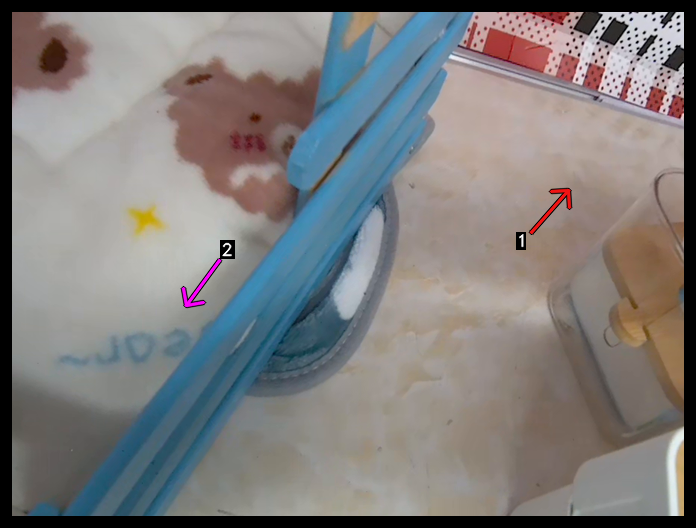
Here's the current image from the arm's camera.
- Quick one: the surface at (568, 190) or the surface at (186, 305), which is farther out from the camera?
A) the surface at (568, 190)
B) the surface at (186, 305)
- A) the surface at (568, 190)
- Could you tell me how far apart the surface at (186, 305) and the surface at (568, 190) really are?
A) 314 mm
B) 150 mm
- A) 314 mm
